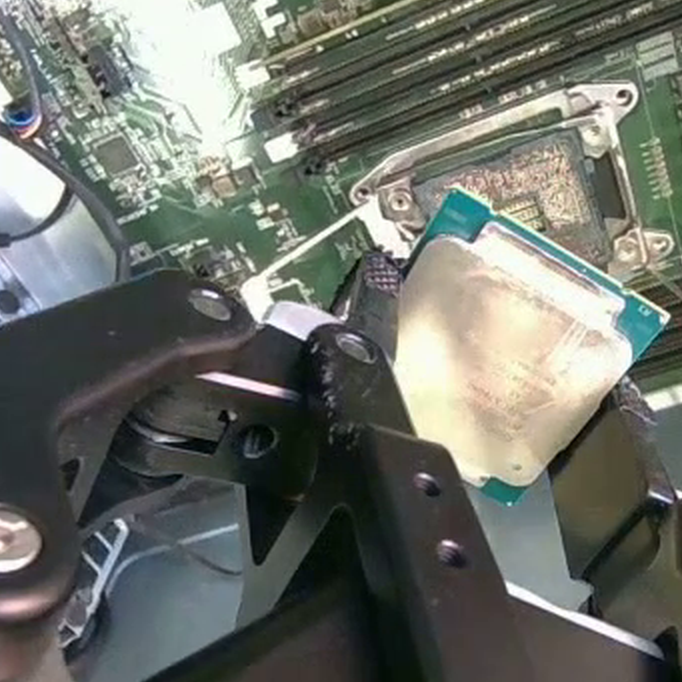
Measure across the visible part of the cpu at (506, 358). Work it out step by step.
True span ≈ 4.2 cm
Edge pixels: (401, 293), (593, 412)
Span in the image = √((593 - 401)² + (412 - 293)²) = 226 px
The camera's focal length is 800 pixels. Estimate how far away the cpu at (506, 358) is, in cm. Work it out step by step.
Depth = focal length × true span / span in the image = 800 × 4.2 / 226 = 14.9 cm
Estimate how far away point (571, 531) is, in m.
0.140
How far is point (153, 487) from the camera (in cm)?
9.9
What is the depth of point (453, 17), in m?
0.244
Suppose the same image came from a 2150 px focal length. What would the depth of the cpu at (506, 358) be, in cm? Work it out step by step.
Depth = focal length × true span / span in the image = 2150 × 4.2 / 226 = 40.0 cm
